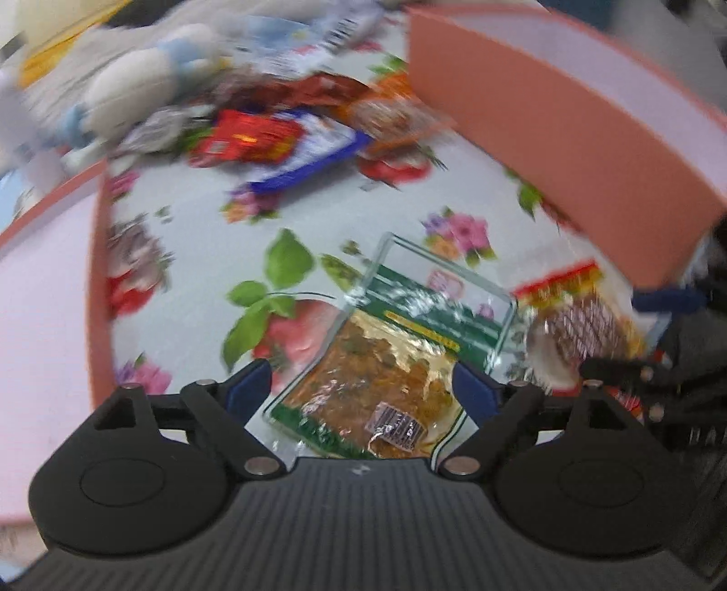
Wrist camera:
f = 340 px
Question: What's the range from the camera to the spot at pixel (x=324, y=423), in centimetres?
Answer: Roughly 18.1 centimetres.

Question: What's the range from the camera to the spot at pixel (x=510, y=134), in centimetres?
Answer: Roughly 26.6 centimetres.

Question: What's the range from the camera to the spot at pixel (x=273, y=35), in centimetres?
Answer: Roughly 42.4 centimetres.

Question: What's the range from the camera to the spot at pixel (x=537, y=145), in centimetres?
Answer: Roughly 24.6 centimetres.

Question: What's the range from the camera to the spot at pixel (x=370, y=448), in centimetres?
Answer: Roughly 17.3 centimetres.

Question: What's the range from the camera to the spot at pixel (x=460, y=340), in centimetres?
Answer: Roughly 20.6 centimetres.

